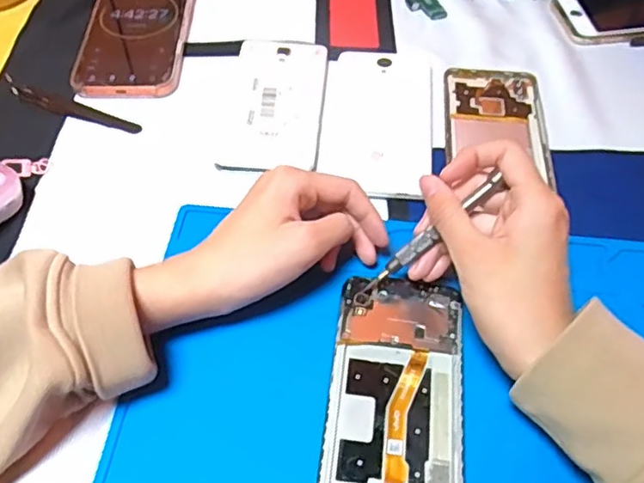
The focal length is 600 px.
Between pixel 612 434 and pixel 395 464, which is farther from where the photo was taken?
pixel 395 464

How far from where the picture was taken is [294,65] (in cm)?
48.6

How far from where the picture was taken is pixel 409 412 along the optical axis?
31.9 centimetres

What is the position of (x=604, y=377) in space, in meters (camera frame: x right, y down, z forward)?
(0.128, 0.062, 0.273)

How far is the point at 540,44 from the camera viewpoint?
51.7cm

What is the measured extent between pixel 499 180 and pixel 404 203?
9.6 cm

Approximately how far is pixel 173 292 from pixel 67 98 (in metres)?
0.242

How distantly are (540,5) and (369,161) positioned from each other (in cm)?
26.2

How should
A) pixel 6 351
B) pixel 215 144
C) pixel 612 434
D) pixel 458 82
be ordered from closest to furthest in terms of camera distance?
pixel 612 434
pixel 6 351
pixel 215 144
pixel 458 82

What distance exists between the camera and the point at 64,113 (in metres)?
0.465

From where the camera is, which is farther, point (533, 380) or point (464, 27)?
point (464, 27)

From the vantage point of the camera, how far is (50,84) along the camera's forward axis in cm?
47.9

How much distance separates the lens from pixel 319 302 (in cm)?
36.3

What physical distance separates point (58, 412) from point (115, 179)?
7.14 inches

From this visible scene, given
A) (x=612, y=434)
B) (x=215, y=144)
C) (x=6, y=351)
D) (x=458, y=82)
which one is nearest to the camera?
(x=612, y=434)

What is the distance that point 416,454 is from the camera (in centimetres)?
30.5

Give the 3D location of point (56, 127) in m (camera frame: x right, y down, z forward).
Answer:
(-0.200, -0.086, 0.455)

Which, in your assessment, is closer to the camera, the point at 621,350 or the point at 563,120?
the point at 621,350

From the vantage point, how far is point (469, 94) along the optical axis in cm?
47.8

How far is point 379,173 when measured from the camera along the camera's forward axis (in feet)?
1.386

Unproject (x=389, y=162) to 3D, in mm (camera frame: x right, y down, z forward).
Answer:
(48, -56, 427)

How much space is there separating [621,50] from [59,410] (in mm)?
506

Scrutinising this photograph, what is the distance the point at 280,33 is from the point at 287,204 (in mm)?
259
